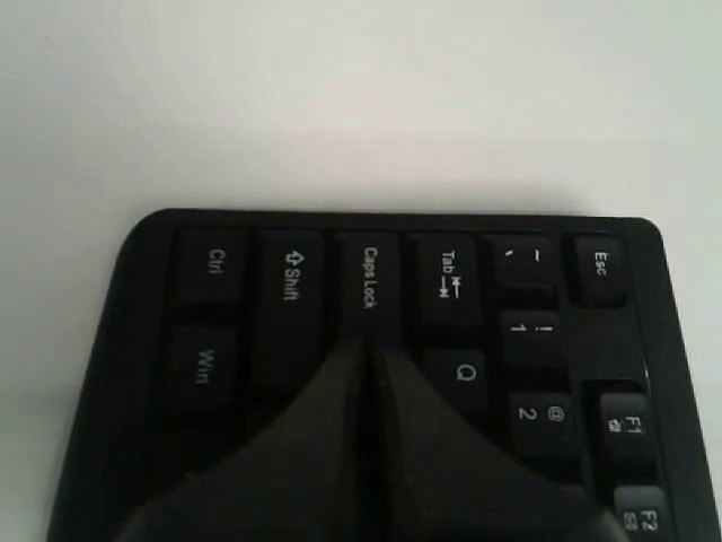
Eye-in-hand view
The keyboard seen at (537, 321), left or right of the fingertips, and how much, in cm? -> Looks like 4.0 cm to the right.
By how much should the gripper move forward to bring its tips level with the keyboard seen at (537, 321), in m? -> I'd say 0.014 m.
